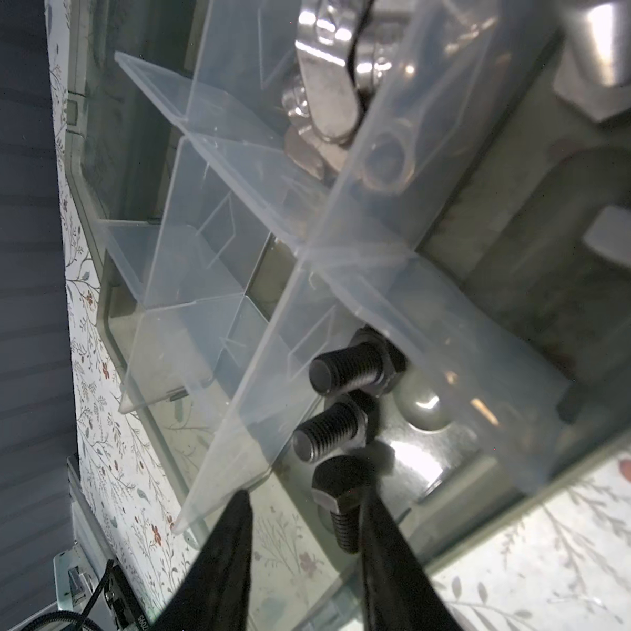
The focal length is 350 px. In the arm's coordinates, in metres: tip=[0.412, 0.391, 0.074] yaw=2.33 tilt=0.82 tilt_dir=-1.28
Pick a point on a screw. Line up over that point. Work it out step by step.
Screw: pixel (346, 421)
Where the gripper would land: (408, 431)
Gap right in the picture ≈ -0.016 m
Gap up in the picture ≈ 0.005 m
Picture right, in the arm's axes = (cos(yaw), sin(yaw)) = (cos(2.33), sin(2.33)) = (-0.688, 0.725)
Picture up, in the arm's axes = (-sin(yaw), cos(yaw)) = (-0.725, -0.688)
Move = gap right × picture right + gap up × picture up = -0.016 × (-0.688, 0.725) + 0.005 × (-0.725, -0.688) = (0.007, -0.015) m
Target = tip + move = (0.412, 0.391) + (0.007, -0.015) = (0.419, 0.376) m
Length of the move = √(0.007² + (-0.015)²) = 0.017 m
Lined up to begin with (within 0.02 m)? 0.017 < 0.02, so yes
